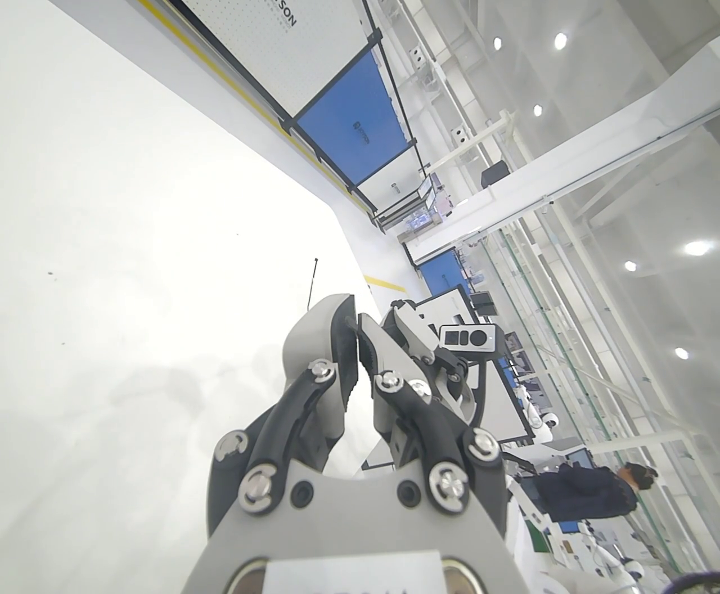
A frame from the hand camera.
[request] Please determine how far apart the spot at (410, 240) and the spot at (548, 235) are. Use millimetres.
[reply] 2193 mm
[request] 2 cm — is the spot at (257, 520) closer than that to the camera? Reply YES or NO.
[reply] NO
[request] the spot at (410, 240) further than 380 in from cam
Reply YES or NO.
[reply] NO
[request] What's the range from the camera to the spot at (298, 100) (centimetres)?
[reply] 188.5 cm
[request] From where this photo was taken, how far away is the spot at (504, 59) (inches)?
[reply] 140.9 in
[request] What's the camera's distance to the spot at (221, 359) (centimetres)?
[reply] 25.3 cm
